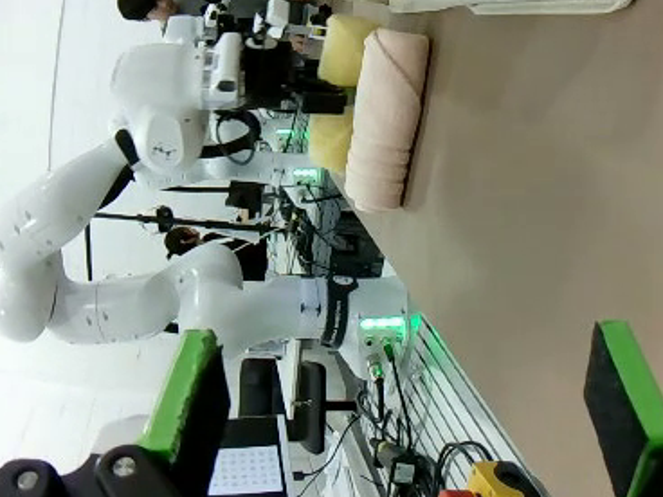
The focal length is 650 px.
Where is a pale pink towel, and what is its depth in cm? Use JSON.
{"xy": [388, 99], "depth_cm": 73.1}
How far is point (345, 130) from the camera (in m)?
0.89
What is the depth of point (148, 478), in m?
0.09
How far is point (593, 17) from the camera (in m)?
0.43
